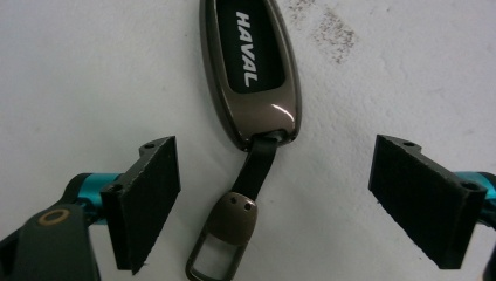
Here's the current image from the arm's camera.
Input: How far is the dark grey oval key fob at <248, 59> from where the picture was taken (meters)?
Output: 0.116 m
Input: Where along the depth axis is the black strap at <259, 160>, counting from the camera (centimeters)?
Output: 10.9 cm
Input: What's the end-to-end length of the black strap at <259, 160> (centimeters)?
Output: 2.7 cm
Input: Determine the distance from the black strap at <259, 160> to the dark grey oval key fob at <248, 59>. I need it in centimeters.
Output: 4.7 cm
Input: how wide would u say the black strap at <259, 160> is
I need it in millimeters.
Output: 11 mm
